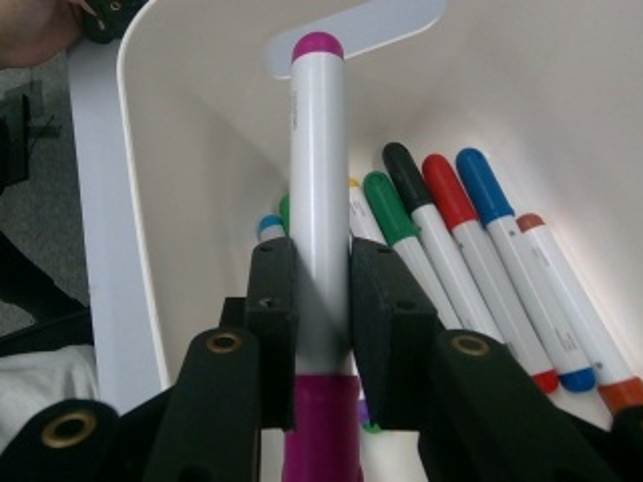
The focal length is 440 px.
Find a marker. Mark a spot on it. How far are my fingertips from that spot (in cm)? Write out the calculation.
Where the fingertips would meet: at (311, 266), depth ≈ 11.2 cm
Marker: at (569, 358), depth ≈ 20.4 cm
Forward = object depth - fingertip depth = 20.4 - 11.2 = 9.2 cm
Right of the fingertips ≈ 12.9 cm
Down from the fingertips ≈ 4.9 cm
Total distance = sqrt(forward^2 + right^2 + down^2) = sqrt(9.2^2 + 12.9^2 + 4.9^2) = 16.6 cm
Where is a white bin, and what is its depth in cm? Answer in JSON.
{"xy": [557, 85], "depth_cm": 20.1}
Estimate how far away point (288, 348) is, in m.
0.076
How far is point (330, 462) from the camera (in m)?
0.091
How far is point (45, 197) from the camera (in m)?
1.172
